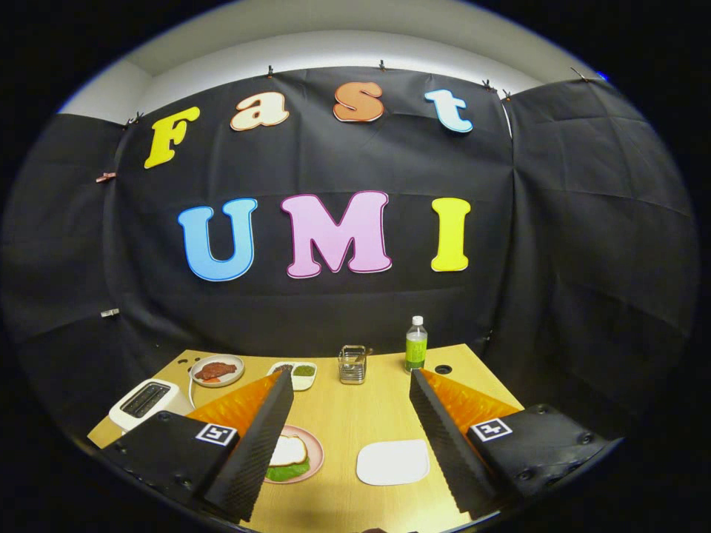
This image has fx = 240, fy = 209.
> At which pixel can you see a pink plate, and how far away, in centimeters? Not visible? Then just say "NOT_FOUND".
(315,453), 35 cm
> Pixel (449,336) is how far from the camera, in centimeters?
Pixel (449,336) appears at a camera distance of 92 cm.
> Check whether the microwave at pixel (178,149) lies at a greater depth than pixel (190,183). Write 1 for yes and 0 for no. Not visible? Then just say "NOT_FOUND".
NOT_FOUND
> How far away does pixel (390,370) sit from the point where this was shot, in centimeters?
Pixel (390,370) appears at a camera distance of 72 cm.
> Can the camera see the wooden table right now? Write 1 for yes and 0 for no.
1
